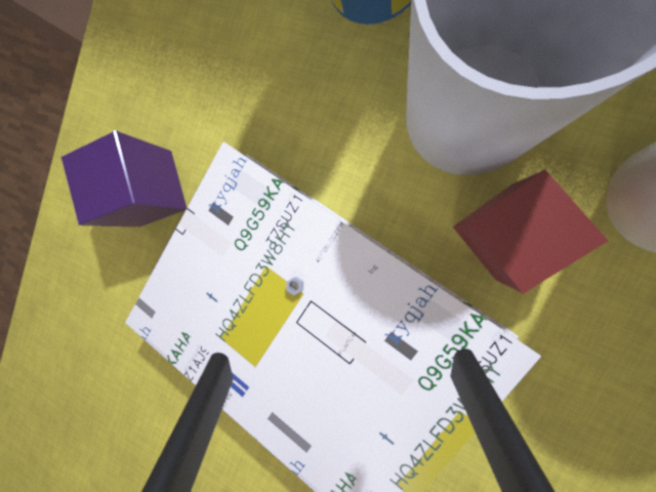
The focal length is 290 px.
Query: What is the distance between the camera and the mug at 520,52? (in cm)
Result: approximately 17.2 centimeters
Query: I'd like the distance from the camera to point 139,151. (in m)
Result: approximately 0.206 meters
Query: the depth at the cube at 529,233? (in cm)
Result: approximately 14.2 centimeters
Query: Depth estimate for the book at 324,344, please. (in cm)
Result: approximately 18.2 centimeters
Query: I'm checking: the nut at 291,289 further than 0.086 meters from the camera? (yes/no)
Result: yes
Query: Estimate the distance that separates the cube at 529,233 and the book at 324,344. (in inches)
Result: approximately 5.0 inches
